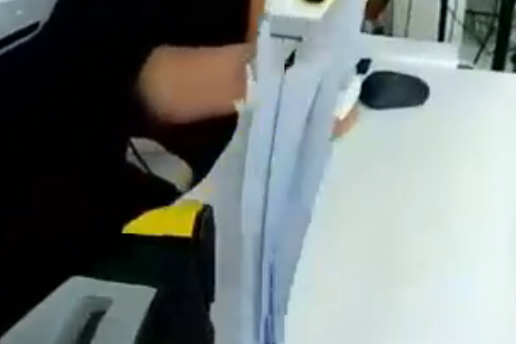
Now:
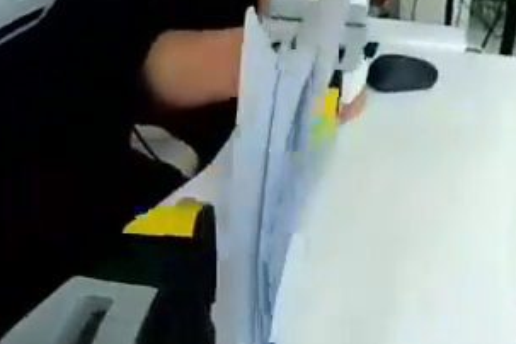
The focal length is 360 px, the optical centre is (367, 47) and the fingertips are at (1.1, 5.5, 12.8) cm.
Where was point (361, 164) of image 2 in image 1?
[357, 177]
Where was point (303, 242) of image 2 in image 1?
[308, 249]
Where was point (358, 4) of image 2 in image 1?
[349, 23]
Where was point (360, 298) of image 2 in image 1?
[358, 307]
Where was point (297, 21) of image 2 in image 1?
[294, 39]
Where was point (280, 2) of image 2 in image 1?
[276, 21]
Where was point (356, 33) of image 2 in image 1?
[350, 49]
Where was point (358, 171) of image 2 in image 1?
[352, 185]
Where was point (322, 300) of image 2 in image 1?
[321, 308]
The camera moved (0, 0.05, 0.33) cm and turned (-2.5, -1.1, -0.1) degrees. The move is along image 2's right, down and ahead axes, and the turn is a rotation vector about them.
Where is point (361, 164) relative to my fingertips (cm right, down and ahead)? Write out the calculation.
Match in image 1: (357, 177)
Lens distortion: small
Corrected for the turn = (357, 177) rotated by (2.5, 1.1, 0.1) degrees = (364, 159)
Disparity in y = 159 - 164 = -5 px, too small to triangulate
Estimated depth ~ 35.9 cm
Right of the camera ~ -0.6 cm
Down from the camera ~ 12.1 cm
From the fingertips = (right, down, depth) - fingertips = (-0.6, 12.1, 35.9) - (1.1, 5.5, 12.8) = (-1.7, 6.6, 23.1) cm
Between the fingers? no
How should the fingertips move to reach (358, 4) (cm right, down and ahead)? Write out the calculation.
Match in image 1: (349, 23)
Lens distortion: small
Corrected for the turn = (349, 23) rotated by (2.5, 1.1, 0.1) degrees = (356, 7)
Disparity in y = 7 - 4 = 3 px, too small to triangulate
Estimated depth ~ 26.3 cm
Right of the camera = (x - centre x) * depth / focal length = (358 - 367) * 26.3 / 360 = -0.7 cm
Down from the camera = (y - centre y) * depth / focal length = (4 - 47) * 26.3 / 360 = -3.1 cm
From the fingertips = (right, down, depth) - fingertips = (-0.7, -3.1, 26.3) - (1.1, 5.5, 12.8) = (-1.8, -8.6, 13.5) cm
Between the fingers? no
